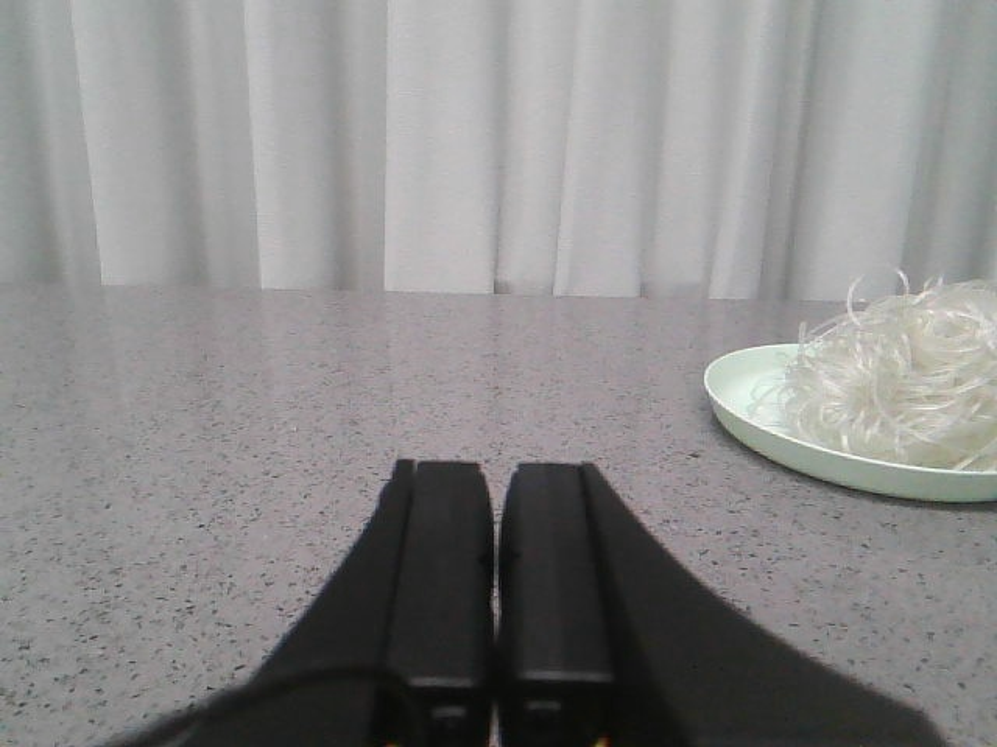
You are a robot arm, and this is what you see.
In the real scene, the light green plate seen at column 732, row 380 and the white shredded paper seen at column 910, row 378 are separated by 11 centimetres, point to point.
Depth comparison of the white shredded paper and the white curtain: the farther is the white curtain.
